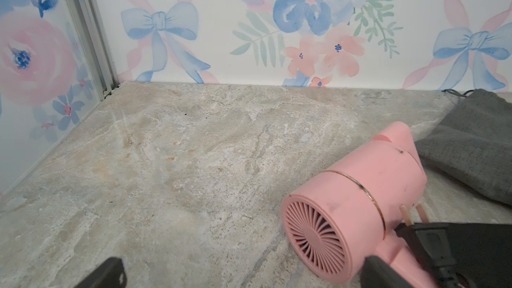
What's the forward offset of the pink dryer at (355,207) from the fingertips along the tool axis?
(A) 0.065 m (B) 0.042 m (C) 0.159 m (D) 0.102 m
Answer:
(A) 0.065 m
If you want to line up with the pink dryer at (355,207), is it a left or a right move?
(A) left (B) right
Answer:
(B) right
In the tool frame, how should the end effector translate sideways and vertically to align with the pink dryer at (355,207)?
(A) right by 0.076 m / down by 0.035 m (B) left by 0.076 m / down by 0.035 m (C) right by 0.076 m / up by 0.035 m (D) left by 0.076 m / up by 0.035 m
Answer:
(A) right by 0.076 m / down by 0.035 m
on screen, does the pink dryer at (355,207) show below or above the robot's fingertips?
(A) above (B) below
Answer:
(A) above
